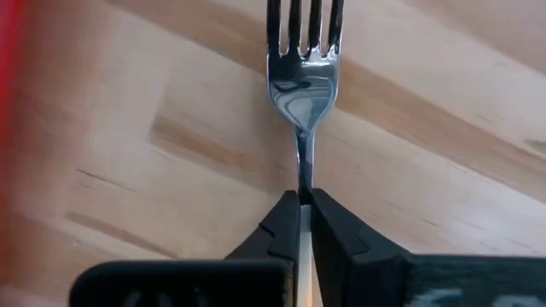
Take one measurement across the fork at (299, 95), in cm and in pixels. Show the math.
Actual span ≈ 2.4 cm
Opposite edges: (268, 95), (335, 97)
Apparent span = √((335 − 268)² + (97 − 95)²) = 67 px
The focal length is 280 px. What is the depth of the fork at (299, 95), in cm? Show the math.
Distance from the camera = focal length × actual span ÷ apparent span = 280 × 2.4 ÷ 67 = 10.0 cm
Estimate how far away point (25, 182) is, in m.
0.116
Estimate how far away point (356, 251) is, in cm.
6.1
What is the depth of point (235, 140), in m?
0.113
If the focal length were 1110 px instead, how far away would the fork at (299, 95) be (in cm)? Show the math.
Distance from the camera = focal length × actual span ÷ apparent span = 1110 × 2.4 ÷ 67 = 39.8 cm
